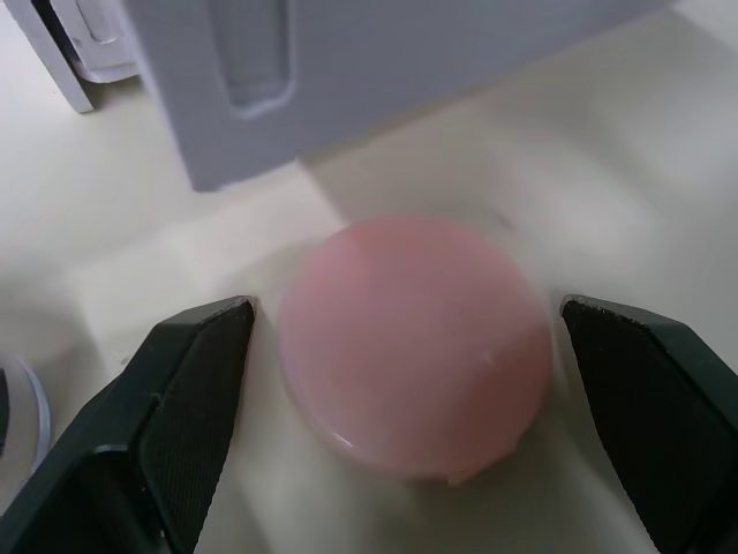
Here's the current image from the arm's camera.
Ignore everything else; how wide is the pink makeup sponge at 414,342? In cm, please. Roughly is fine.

5

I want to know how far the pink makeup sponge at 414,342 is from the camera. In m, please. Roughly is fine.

0.09

